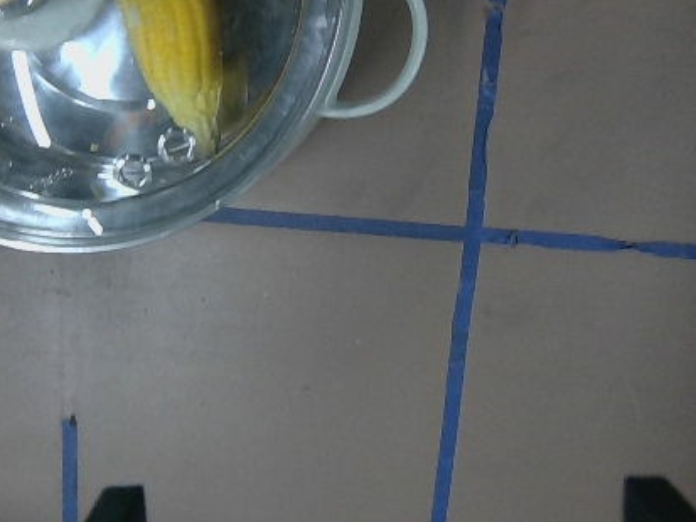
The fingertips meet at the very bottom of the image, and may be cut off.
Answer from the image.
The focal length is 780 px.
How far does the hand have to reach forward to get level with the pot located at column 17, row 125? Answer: 0.239 metres
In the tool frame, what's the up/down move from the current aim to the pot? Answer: up 0.081 metres
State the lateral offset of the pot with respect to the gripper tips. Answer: left 0.165 metres
